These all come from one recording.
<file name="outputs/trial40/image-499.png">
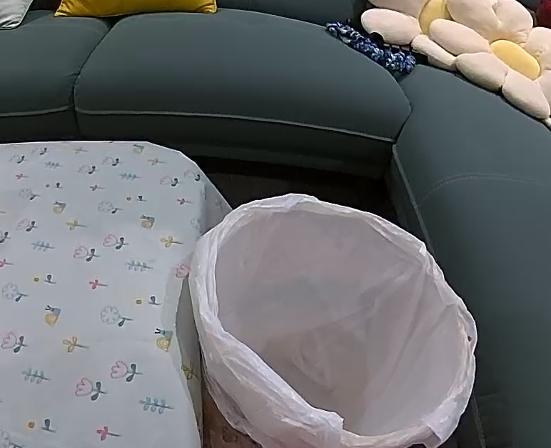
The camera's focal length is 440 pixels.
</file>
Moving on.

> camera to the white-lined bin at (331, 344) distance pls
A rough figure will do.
Roughly 52cm.
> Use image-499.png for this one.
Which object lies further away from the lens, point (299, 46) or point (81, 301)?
It's point (299, 46).
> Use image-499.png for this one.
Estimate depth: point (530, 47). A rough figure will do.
Looks like 114cm.
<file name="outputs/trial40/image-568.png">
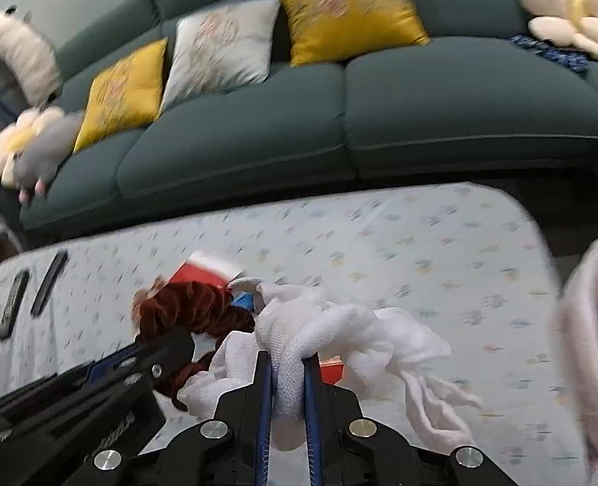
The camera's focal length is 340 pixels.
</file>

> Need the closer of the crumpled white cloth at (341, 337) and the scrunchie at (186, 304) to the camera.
The crumpled white cloth is the nearer one.
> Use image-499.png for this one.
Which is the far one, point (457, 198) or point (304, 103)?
That's point (304, 103).
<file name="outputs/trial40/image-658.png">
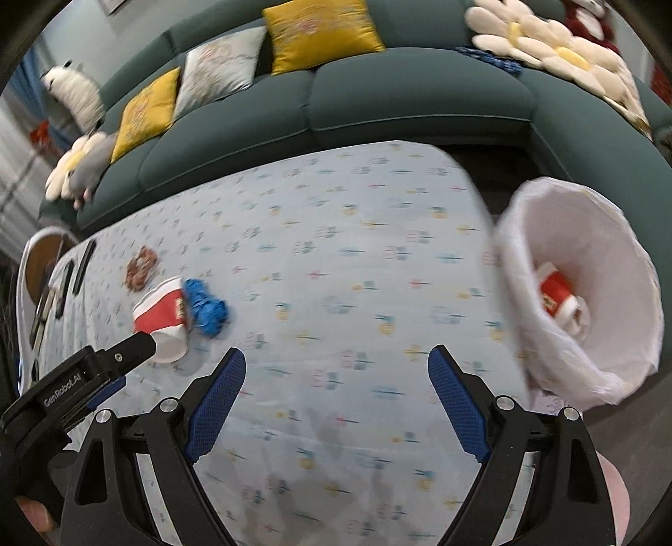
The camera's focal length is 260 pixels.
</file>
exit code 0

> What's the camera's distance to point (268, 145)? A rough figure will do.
The depth is 66cm.
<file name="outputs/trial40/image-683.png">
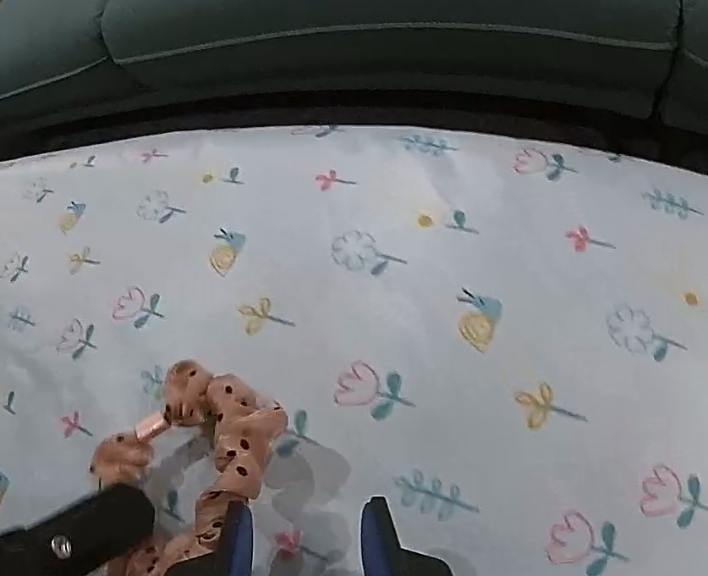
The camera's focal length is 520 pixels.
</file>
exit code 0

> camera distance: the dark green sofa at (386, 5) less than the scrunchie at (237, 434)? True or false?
false
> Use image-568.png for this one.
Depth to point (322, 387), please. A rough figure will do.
Estimated at 9cm.
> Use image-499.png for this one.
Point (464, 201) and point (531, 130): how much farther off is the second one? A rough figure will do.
Approximately 25cm.
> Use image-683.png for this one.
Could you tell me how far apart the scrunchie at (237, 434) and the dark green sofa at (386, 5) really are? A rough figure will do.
That's roughly 50cm.
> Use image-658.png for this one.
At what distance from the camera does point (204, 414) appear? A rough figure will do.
It's 7cm away.
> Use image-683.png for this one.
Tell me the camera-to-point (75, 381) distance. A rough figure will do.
The camera is 18cm from point (75, 381).
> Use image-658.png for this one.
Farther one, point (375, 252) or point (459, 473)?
Point (375, 252) is further.
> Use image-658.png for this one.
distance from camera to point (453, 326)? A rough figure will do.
Roughly 20cm from the viewpoint.
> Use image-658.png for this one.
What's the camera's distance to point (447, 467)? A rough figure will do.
Roughly 15cm from the viewpoint.
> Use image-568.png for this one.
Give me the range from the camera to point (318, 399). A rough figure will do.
That's 9cm.
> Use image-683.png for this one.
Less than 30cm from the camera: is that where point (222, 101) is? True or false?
false
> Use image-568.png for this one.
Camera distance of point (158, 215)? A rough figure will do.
101cm or so.
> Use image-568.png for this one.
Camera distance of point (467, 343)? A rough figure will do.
Close to 28cm.
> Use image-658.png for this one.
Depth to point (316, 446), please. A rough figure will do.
18cm from the camera.
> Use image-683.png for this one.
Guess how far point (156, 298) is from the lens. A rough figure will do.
Around 19cm.
